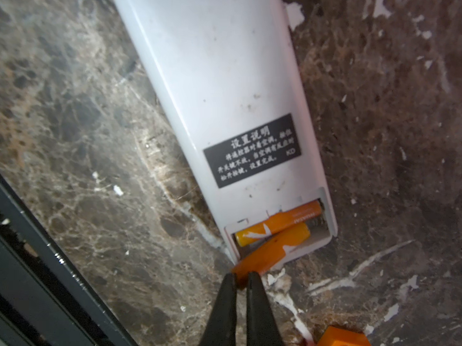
Prompt: how far away is the thin orange cylindrical battery @ [281, 221] from the camera in this shot
Report lengths in cm.
Response: In camera coordinates, the thin orange cylindrical battery @ [281, 221] has a depth of 9.5 centimetres.

Prompt: Width across the readable label @ [264, 146], please. Report lengths in cm.
Response: To fit around the readable label @ [264, 146], the fingers should spread 1.6 centimetres.

Prompt: Figure out the length of the readable label @ [264, 146]. Report lengths in cm.
Response: The longest side of the readable label @ [264, 146] is approximately 3.6 centimetres.

Prompt: i need the depth for the readable label @ [264, 146]
Report lengths in cm.
Response: The distance from the camera to the readable label @ [264, 146] is 8.4 centimetres.

